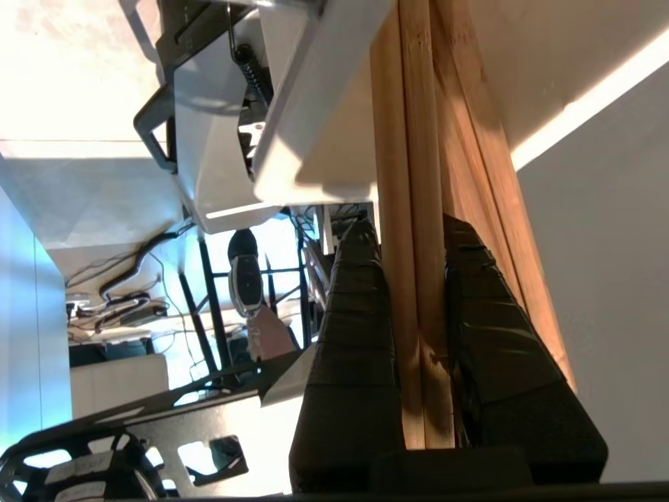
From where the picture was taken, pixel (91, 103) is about 88.0cm away.
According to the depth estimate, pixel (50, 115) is 88.4cm from the camera.
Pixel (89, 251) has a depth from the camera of 142.1cm.
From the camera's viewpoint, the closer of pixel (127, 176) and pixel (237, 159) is pixel (237, 159).
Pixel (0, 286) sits 82.9cm from the camera.
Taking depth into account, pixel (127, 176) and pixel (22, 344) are 42.7cm apart.
